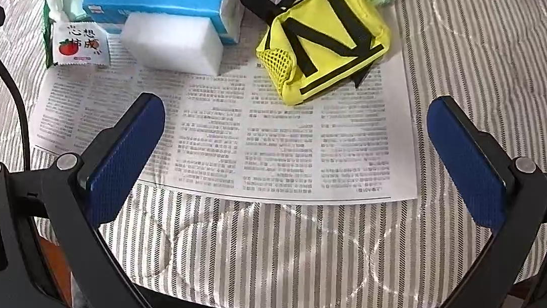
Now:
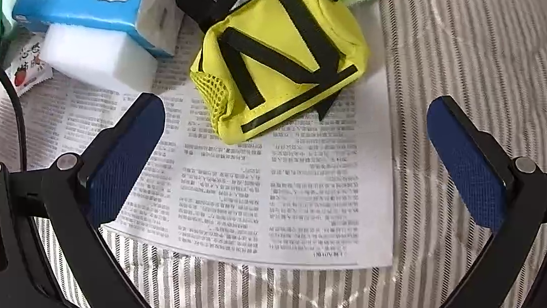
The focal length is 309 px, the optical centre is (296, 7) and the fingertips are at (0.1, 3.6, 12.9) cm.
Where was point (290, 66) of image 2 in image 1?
[335, 45]
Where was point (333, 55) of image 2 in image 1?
[366, 36]
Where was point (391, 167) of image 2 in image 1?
[411, 123]
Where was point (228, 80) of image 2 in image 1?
[291, 53]
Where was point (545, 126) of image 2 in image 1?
[527, 97]
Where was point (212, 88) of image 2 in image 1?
[279, 59]
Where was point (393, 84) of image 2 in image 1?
[407, 63]
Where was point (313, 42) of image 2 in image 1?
[351, 28]
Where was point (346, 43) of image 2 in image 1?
[376, 27]
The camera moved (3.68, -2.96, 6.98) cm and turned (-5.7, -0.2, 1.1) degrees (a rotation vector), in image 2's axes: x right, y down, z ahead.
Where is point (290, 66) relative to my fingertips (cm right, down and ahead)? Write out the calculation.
In image 1: (335, 45)
Lens distortion: small
Corrected for the turn = (335, 45) rotated by (5.7, 0.2, -1.1) degrees = (336, 13)
Shift in y = 13 - 66 = -53 px
Pixels from centre = 13 - 7 = 6 px
Depth = (focal length * move down - pixels from centre * move ahead) / shift = (309 * (-2.96) - 6 * 6.98) / (-53) = (-914.64 - 41.88) / (-53) = -956.52 / (-53) = 18.0 cm
Right of the camera = (x - centre x) * depth / focal length = (290 - 296) * 18.0 / 309 = -0.3 cm
Down from the camera = (y - centre y) * depth / focal length = (66 - 7) * 18.0 / 309 = 3.4 cm
From the fingertips = (right, down, depth) - fingertips = (-0.3, 3.4, 18.0) - (0.1, 3.6, 12.9) = (-0.4, -0.2, 5.1) cm
Between the fingers? no
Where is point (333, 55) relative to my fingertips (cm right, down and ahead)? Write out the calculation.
In image 1: (366, 36)
Lens distortion: small
Corrected for the turn = (366, 36) rotated by (5.7, 0.2, -1.1) degrees = (367, 4)
Shift in y = 4 - 55 = -51 px
Pixels from centre = 4 - 7 = -3 px
Depth = (focal length * move down - pixels from centre * move ahead) / shift = (309 * (-2.96) - (-3) * 6.98) / (-51) = (-914.64 - (-20.94)) / (-51) = -893.7 / (-51) = 17.5 cm
Right of the camera = (x - centre x) * depth / focal length = (333 - 296) * 17.5 / 309 = 2.1 cm
Down from the camera = (y - centre y) * depth / focal length = (55 - 7) * 17.5 / 309 = 2.7 cm
From the fingertips = (right, down, depth) - fingertips = (2.1, 2.7, 17.5) - (0.1, 3.6, 12.9) = (2.0, -0.9, 4.6) cm
Between the fingers? no
